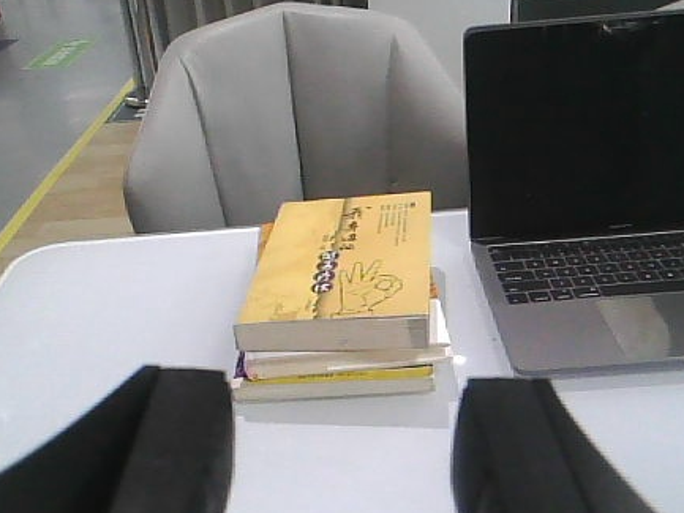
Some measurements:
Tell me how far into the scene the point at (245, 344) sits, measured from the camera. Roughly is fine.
About 58 cm

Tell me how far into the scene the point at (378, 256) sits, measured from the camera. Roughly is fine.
About 63 cm

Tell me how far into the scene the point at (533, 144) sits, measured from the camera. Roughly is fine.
About 73 cm

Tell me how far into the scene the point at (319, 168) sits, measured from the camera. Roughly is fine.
About 113 cm

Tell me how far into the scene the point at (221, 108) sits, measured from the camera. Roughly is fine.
About 106 cm

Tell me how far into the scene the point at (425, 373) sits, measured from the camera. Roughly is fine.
About 58 cm

